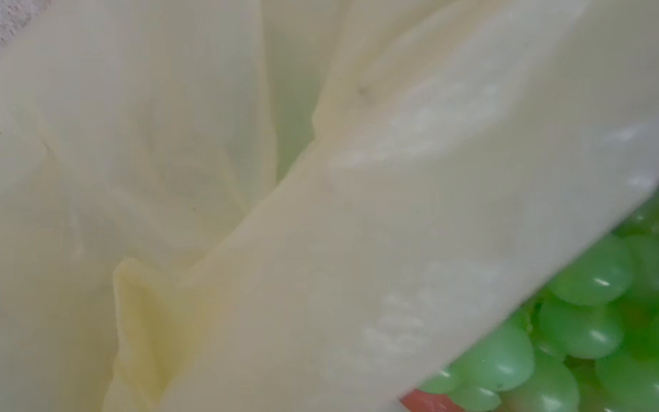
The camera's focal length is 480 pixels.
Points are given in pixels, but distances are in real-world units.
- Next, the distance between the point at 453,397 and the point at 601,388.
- Roughly 1.3 in in a straight line.
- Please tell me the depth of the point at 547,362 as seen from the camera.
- Looks like 5.7 in.
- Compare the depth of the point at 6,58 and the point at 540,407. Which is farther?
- The point at 540,407 is further away.
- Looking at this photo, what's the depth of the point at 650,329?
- About 5.7 in from the camera.
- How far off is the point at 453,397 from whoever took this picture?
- 5.9 in.
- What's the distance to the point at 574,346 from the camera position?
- 5.6 in.
